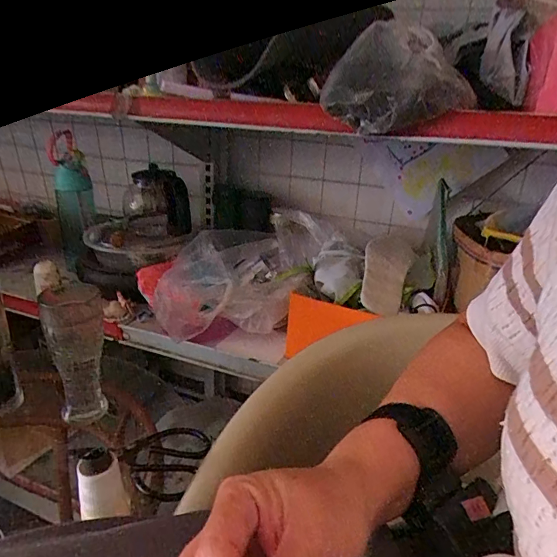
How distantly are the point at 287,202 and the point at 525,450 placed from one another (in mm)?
837

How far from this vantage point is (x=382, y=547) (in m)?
0.26

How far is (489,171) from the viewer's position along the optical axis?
793 mm

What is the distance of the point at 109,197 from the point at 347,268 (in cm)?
76.9

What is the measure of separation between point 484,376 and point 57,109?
0.72m

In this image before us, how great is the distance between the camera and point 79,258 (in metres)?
0.80

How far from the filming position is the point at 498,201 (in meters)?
0.76

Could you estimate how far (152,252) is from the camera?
0.84m

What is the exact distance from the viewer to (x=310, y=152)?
87.9cm

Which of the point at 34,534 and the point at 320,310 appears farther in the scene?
the point at 320,310

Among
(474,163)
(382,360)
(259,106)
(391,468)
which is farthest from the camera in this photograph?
(474,163)

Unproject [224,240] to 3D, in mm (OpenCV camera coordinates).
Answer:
(-127, -89, 1011)

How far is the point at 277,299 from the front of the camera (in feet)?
2.25

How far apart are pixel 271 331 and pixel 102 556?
468 millimetres

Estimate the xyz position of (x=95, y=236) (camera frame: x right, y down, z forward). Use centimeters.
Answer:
(-34.8, -8.1, 81.6)

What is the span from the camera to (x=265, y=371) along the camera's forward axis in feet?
2.34

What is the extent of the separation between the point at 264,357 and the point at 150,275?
0.818 ft

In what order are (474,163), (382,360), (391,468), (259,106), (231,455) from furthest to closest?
1. (474,163)
2. (259,106)
3. (382,360)
4. (231,455)
5. (391,468)

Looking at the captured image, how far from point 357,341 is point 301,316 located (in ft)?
0.51

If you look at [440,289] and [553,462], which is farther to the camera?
[440,289]

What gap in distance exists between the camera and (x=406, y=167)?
2.735 ft

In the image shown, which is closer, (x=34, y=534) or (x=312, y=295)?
(x=34, y=534)

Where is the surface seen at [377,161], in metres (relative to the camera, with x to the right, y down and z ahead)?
(0.195, -0.231, 0.846)
